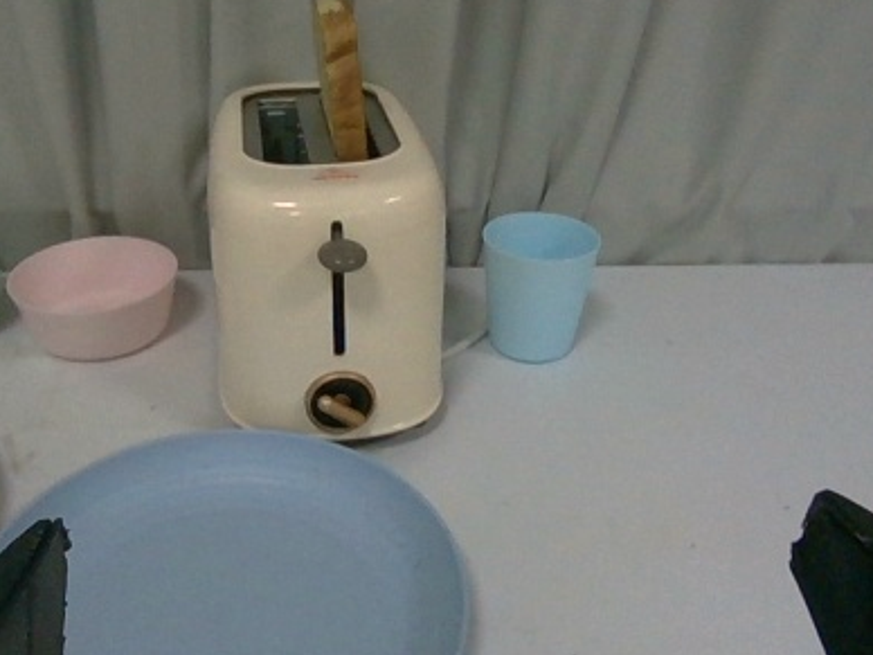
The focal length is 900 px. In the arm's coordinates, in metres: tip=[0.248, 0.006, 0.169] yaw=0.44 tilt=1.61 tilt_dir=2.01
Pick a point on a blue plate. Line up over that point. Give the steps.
Blue plate: pixel (230, 620)
Going straight down, the gripper lands: below the image
Error right in the image ≈ -0.057 m
Error up in the image ≈ 0.228 m
Image right, in the arm's axes = (cos(yaw), sin(yaw)) = (cos(0.44), sin(0.44)) = (0.905, 0.426)
Image up, in the arm's axes = (-sin(yaw), cos(yaw)) = (-0.426, 0.905)
Move = error right × image right + error up × image up = -0.057 × (0.905, 0.426) + 0.228 × (-0.426, 0.905) = (-0.149, 0.182) m
New position = tip + move = (0.248, 0.006) + (-0.149, 0.182) = (0.099, 0.188) m
Length of the move = √((-0.149)² + 0.182²) = 0.235 m
Already lined up (within 0.02 m)? 0.235 ≥ 0.02, so no
